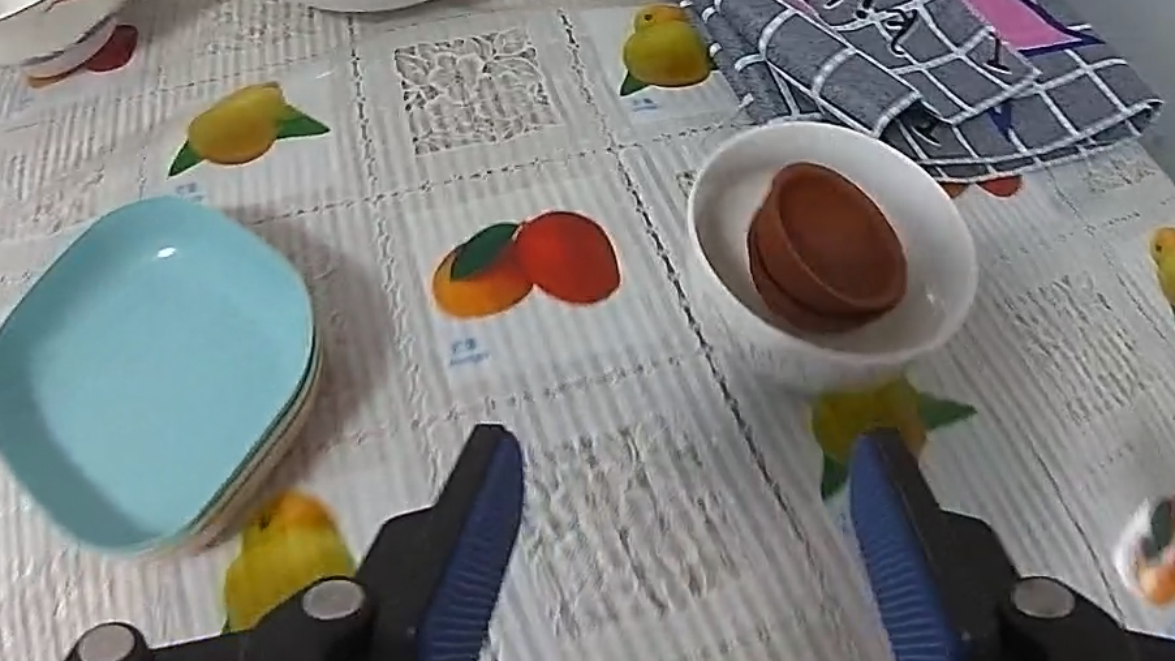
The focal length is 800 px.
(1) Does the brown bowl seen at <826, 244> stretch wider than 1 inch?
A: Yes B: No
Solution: A: Yes
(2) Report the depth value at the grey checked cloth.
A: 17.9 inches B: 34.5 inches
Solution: A: 17.9 inches
